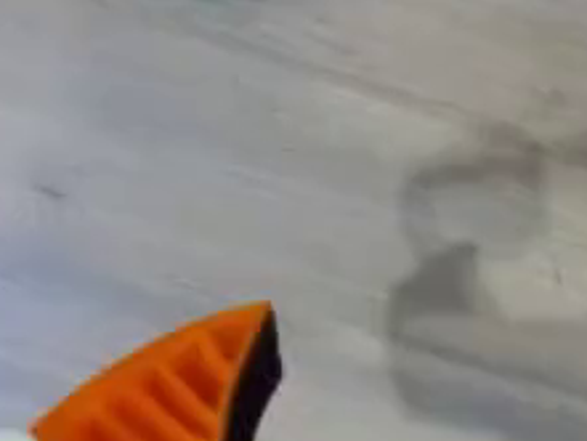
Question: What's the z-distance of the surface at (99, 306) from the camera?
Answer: About 0.414 m.

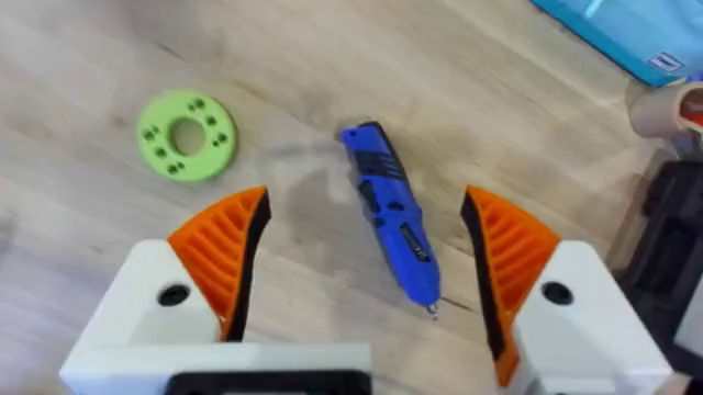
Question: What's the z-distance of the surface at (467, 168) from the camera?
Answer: About 0.457 m.

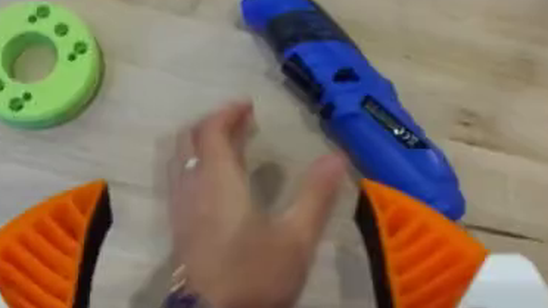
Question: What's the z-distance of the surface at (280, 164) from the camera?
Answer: About 0.388 m.

